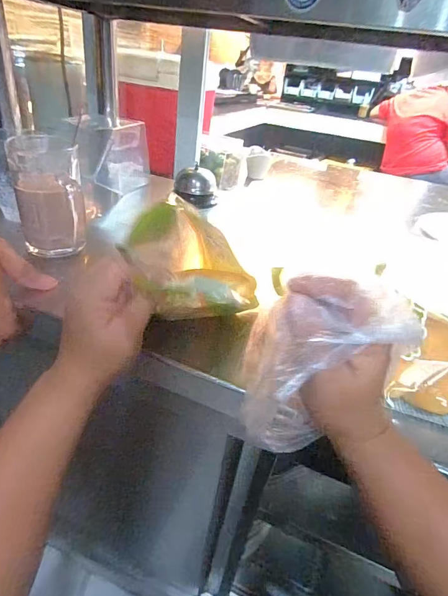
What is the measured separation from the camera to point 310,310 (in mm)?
229

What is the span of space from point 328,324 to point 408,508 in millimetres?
129

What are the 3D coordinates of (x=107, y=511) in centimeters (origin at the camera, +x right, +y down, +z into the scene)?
(-28.9, 53.2, 89.6)

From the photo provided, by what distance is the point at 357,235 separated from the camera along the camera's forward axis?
0.837m

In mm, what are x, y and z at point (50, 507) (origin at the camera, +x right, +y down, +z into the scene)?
(-115, 140, 239)

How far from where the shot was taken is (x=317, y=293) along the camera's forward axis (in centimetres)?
23.4

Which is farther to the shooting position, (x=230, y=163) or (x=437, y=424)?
(x=230, y=163)

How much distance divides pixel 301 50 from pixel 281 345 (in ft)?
2.017

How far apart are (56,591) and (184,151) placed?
3.361ft

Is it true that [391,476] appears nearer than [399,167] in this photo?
Yes

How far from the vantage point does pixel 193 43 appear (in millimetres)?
668

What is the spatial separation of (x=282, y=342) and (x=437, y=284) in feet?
1.631

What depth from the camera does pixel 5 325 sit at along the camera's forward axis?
0.363 meters

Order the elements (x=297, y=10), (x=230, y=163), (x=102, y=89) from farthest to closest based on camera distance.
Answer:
1. (x=230, y=163)
2. (x=102, y=89)
3. (x=297, y=10)

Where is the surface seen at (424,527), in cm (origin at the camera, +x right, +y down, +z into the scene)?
(12.4, 14.3, 23.1)

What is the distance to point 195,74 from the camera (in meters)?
0.699

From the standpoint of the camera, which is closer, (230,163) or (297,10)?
(297,10)

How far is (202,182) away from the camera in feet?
2.170

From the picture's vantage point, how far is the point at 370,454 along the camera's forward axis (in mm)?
236

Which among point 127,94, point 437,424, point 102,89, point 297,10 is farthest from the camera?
point 127,94

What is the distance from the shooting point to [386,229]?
833 millimetres

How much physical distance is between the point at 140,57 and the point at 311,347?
89.2 centimetres

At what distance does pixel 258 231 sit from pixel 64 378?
2.376ft
